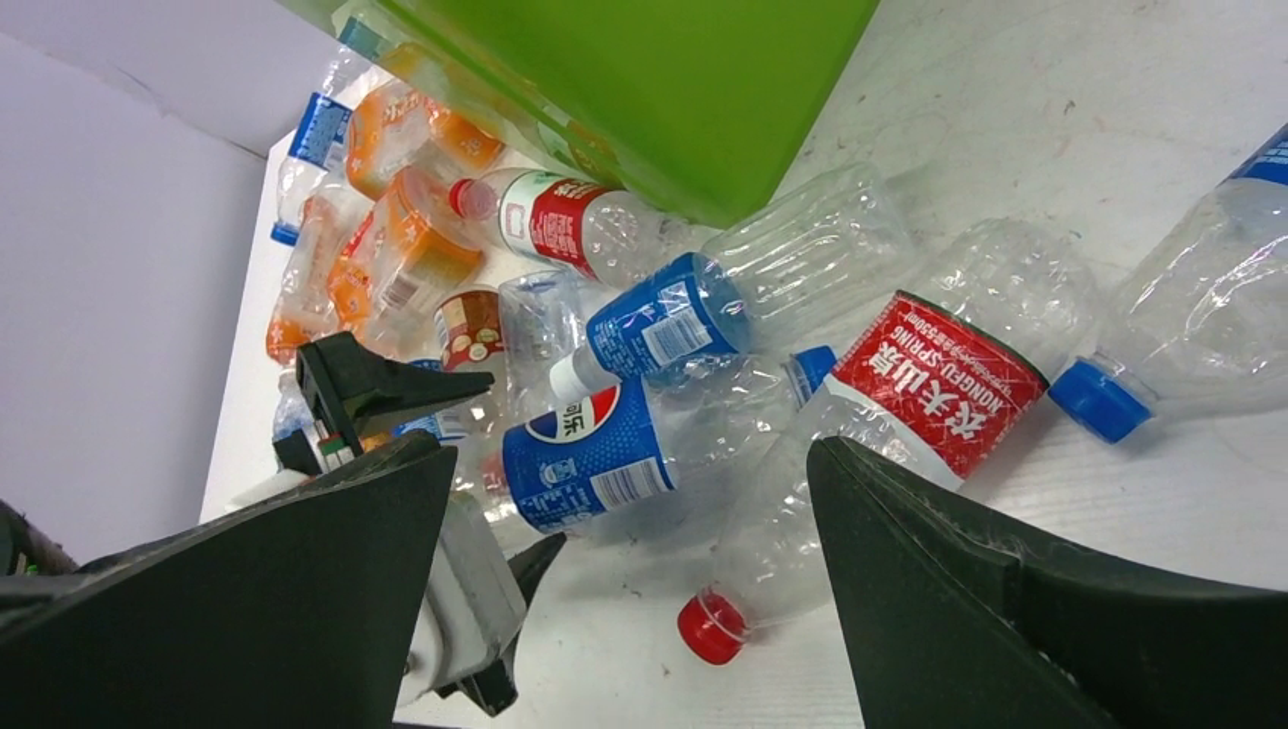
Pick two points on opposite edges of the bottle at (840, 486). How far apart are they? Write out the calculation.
Actual size ≈ 23.2 cm
Endpoints: (694, 649), (1059, 243)
Size in pixels = √((1059 − 694)² + (649 − 243)²) = 546 px
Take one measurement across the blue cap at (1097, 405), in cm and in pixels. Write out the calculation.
Actual size ≈ 1.9 cm
Endpoints: (1082, 424), (1116, 383)
Size in pixels = √((1116 − 1082)² + (424 − 383)²) = 53 px
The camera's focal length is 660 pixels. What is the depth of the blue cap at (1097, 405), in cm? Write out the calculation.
Depth = focal length × actual size ÷ size in pixels = 660 × 1.9 ÷ 53 = 23.7 cm
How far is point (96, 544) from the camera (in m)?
0.697
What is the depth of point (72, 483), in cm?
69.1
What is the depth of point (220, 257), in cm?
87.4
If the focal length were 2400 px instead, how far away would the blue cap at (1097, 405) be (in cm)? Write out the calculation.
Depth = focal length × actual size ÷ size in pixels = 2400 × 1.9 ÷ 53 = 86.0 cm
